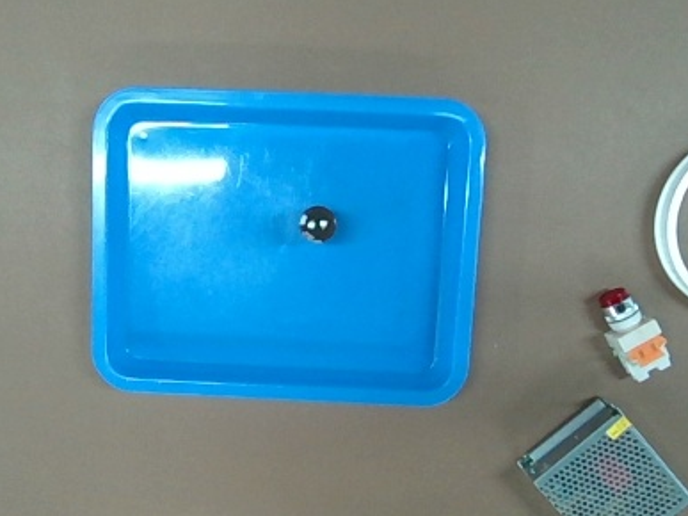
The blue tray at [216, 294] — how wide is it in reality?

0.34 meters

